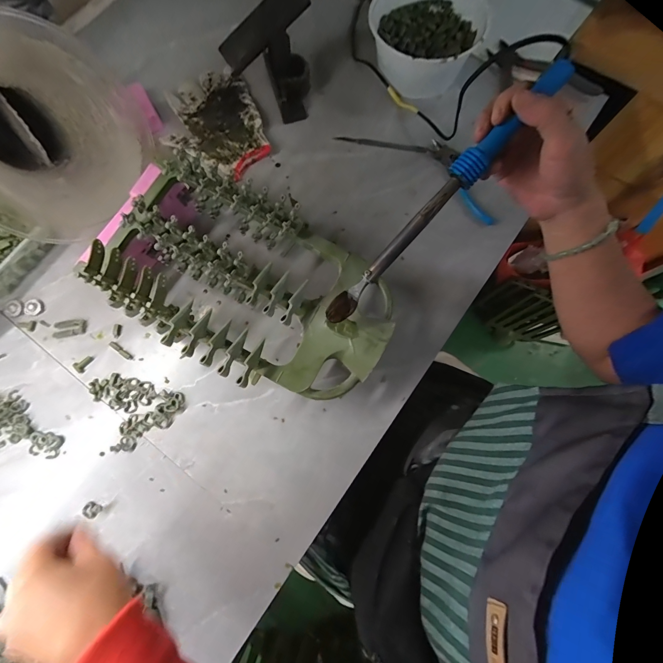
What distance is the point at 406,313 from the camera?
42.7 cm

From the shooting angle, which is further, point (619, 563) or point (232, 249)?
point (232, 249)

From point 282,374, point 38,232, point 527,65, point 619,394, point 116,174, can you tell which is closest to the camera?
point 619,394

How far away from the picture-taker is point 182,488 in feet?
1.27

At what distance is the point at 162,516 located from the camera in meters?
0.38

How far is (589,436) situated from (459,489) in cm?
15.5

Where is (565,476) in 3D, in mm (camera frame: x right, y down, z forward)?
(164, 101, 226)

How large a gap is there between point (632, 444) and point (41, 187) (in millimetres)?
673

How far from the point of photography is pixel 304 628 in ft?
3.21

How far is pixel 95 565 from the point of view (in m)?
0.27

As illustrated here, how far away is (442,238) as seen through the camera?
45.9 cm

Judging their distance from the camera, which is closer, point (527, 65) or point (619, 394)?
point (619, 394)

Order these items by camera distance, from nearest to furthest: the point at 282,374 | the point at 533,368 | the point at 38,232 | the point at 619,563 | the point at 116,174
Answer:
1. the point at 619,563
2. the point at 282,374
3. the point at 38,232
4. the point at 116,174
5. the point at 533,368

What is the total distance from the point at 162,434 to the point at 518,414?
0.40 meters

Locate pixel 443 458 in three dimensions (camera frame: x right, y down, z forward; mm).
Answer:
(128, 145, 371)

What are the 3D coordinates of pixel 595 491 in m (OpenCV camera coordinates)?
(0.167, 0.101, 0.205)

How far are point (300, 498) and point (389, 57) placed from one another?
2.048 ft

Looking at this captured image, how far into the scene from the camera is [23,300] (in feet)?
1.47

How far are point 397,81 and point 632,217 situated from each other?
58.1cm

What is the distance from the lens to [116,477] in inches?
15.44

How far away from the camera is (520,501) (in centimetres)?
24.1

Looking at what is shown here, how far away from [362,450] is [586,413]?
228 mm

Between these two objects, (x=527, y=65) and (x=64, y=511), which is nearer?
(x=64, y=511)
